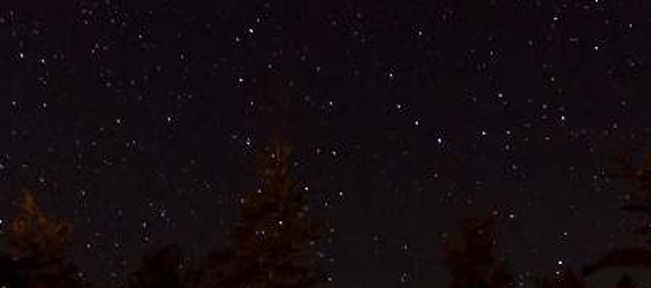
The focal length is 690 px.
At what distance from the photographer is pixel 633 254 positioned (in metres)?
2.23

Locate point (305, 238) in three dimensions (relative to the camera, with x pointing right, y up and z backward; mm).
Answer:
(-651, -3194, -23551)

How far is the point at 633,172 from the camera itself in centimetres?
545

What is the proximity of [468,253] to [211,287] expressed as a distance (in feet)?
43.6

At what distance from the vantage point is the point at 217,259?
81.1 feet

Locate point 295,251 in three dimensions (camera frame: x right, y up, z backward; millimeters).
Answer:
(-977, -3632, -23605)

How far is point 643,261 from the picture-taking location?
219 centimetres

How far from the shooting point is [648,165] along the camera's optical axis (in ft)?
17.6

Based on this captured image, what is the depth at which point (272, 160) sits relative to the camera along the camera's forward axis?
80.2 feet

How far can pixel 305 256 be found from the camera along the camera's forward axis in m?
23.5

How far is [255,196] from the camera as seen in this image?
24266 mm

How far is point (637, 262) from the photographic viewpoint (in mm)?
2209

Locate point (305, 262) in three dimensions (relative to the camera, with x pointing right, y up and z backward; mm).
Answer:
(-649, -4001, -23486)
